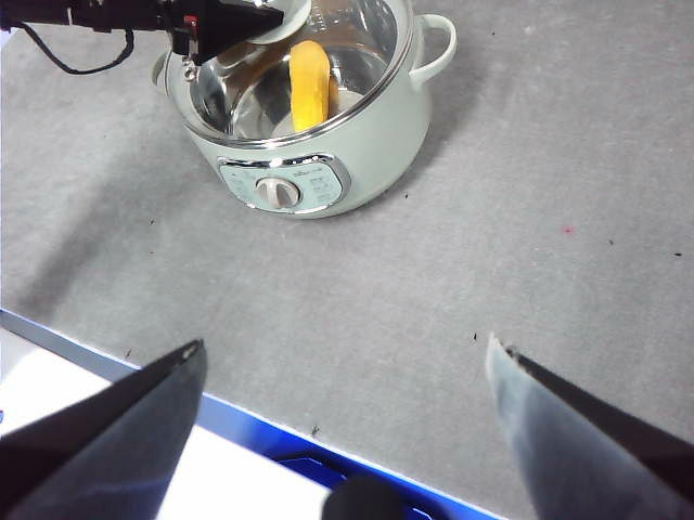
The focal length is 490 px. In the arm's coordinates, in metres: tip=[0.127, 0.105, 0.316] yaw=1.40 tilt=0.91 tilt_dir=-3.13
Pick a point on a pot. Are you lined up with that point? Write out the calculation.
Pot: pixel (369, 140)
Going straight down, the gripper lands at: (441, 486)
Error right in the picture ≈ -0.033 m
Error up in the picture ≈ 0.264 m
Picture right, in the arm's axes = (cos(yaw), sin(yaw)) = (cos(1.40), sin(1.40)) = (0.170, 0.985)
Picture up, in the arm's axes = (-sin(yaw), cos(yaw)) = (-0.985, 0.170)
Move = error right × picture right + error up × picture up = -0.033 × (0.170, 0.985) + 0.264 × (-0.985, 0.170) = (-0.266, 0.012) m
New position = tip + move = (0.127, 0.105) + (-0.266, 0.012) = (-0.139, 0.117) m
Distance to move = √((-0.266)² + 0.012²) = 0.266 m
Lined up (within 0.02 m)? 0.266 ≥ 0.02, so no
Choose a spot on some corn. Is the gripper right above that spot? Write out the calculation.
Corn: pixel (309, 80)
Going straight down, the gripper lands at: (441, 486)
Error right in the picture ≈ -0.095 m
Error up in the picture ≈ 0.364 m
Picture right, in the arm's axes = (cos(yaw), sin(yaw)) = (cos(1.40), sin(1.40)) = (0.170, 0.985)
Picture up, in the arm's axes = (-sin(yaw), cos(yaw)) = (-0.985, 0.170)
Move = error right × picture right + error up × picture up = -0.095 × (0.170, 0.985) + 0.364 × (-0.985, 0.170) = (-0.375, -0.032) m
New position = tip + move = (0.127, 0.105) + (-0.375, -0.032) = (-0.248, 0.073) m
Distance to move = √((-0.375)² + (-0.032)²) = 0.376 m
Lined up (within 0.02 m)? 0.376 ≥ 0.02, so no
